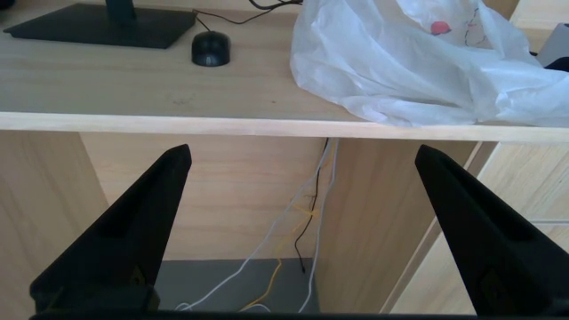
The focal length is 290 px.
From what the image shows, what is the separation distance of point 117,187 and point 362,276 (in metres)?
0.779

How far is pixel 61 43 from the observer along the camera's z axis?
41.7 centimetres

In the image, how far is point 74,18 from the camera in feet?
1.560

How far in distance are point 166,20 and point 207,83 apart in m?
0.254

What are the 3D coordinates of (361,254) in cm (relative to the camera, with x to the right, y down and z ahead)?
(19.7, 22.0, 70.8)

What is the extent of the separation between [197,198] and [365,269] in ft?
1.911

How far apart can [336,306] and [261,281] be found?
331 mm

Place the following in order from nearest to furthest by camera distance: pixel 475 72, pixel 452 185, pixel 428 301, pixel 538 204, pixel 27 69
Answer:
pixel 452 185 → pixel 475 72 → pixel 27 69 → pixel 538 204 → pixel 428 301

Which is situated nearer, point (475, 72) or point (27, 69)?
point (475, 72)

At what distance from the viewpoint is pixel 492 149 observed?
33.1cm

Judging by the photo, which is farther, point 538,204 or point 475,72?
point 538,204

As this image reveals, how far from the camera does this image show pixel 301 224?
1.068 meters

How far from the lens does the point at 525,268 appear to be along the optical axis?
0.069m

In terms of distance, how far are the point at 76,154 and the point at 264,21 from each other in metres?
0.624

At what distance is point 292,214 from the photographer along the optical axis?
3.401ft

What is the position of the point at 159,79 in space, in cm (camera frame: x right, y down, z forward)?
(-14.3, -10.1, 33.3)

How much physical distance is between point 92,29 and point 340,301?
89.1cm

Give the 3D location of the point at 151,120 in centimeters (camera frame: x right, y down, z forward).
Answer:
(-11.9, -4.2, 26.1)

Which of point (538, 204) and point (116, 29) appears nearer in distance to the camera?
point (538, 204)

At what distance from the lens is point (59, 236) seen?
73.7cm

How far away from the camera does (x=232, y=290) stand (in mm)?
1091

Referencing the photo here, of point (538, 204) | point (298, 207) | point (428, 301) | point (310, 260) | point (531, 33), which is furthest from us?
point (310, 260)

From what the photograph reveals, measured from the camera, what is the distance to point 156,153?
0.848m
